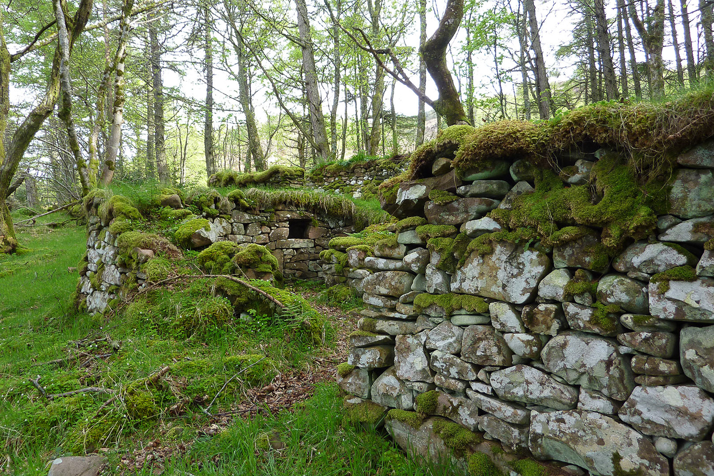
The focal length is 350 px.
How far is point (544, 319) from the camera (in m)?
1.819
